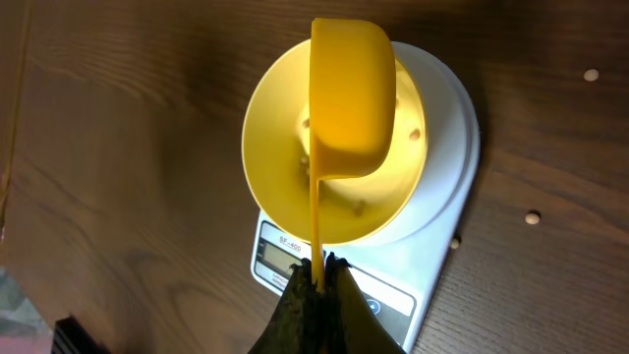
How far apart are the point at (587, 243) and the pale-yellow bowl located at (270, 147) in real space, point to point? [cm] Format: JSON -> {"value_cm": 20.1}
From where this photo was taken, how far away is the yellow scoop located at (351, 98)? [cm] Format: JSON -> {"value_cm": 10.7}
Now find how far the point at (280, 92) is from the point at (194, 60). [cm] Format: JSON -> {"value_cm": 21.0}
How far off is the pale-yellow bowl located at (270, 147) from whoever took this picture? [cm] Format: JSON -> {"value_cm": 22.2}
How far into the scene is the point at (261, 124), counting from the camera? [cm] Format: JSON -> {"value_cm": 21.6}
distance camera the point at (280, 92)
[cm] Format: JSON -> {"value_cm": 21.1}
